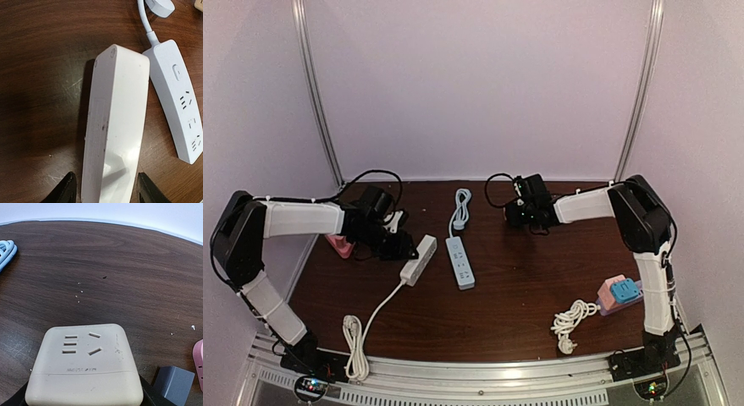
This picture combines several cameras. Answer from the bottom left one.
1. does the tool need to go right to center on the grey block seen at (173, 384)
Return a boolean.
true
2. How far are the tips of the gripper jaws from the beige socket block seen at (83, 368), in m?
0.033 m
